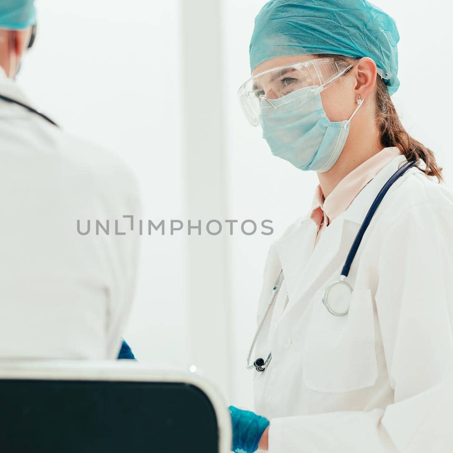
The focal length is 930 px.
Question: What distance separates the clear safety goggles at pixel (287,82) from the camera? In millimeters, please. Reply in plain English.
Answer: The clear safety goggles at pixel (287,82) lies at roughly 1346 mm from the camera.

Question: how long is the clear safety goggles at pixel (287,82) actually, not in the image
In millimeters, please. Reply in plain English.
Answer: The estimated length of the clear safety goggles at pixel (287,82) is 161 mm.

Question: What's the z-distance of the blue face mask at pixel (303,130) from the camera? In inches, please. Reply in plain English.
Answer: The blue face mask at pixel (303,130) appears at a camera distance of 52.3 in.

